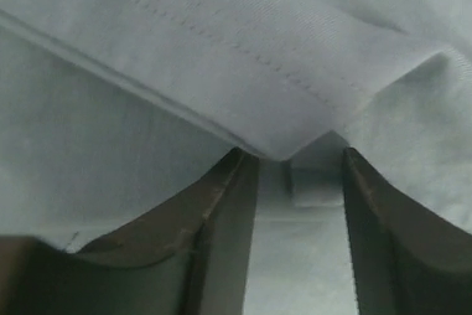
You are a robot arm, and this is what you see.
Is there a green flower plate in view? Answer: No
If we only count the gripper's forward direction, how far is the slate-blue t-shirt at (223,32) from the fingertips, in cm? Answer: ~1.7 centimetres
